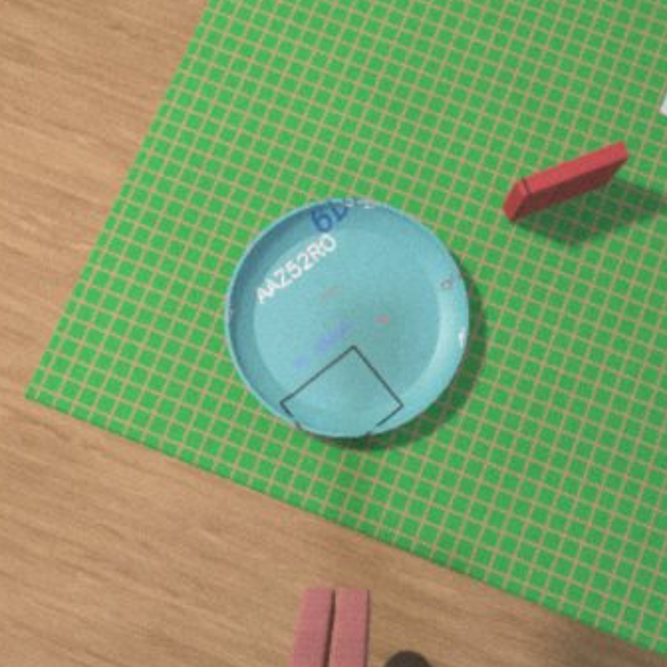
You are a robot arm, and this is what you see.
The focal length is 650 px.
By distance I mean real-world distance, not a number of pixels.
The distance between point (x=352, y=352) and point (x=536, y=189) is 5.1 inches.
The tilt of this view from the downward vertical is 12 deg.
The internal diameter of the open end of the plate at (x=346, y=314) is 5.0 inches.
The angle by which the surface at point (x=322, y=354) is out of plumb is 90 deg.
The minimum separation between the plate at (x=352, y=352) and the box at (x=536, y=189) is 1.7 inches.
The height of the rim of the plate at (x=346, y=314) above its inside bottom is 0.4 inches.
